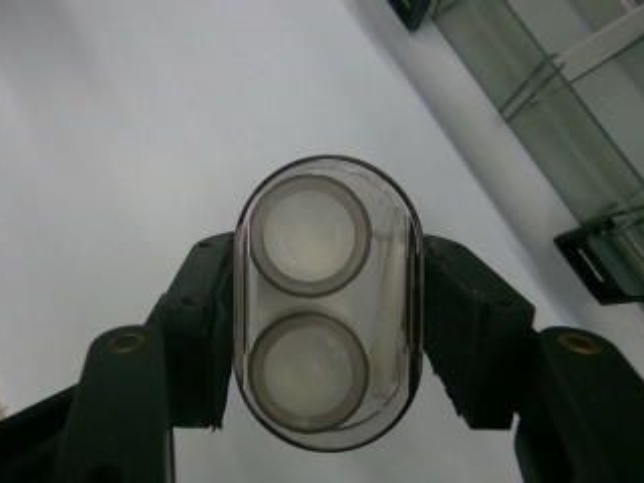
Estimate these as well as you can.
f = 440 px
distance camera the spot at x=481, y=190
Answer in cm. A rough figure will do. Depth: 16 cm.
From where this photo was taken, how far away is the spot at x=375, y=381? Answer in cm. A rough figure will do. Close to 8 cm.
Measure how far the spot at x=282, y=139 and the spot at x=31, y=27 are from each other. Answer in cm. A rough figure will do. I'd say 12 cm.
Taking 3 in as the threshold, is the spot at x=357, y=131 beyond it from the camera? Yes.
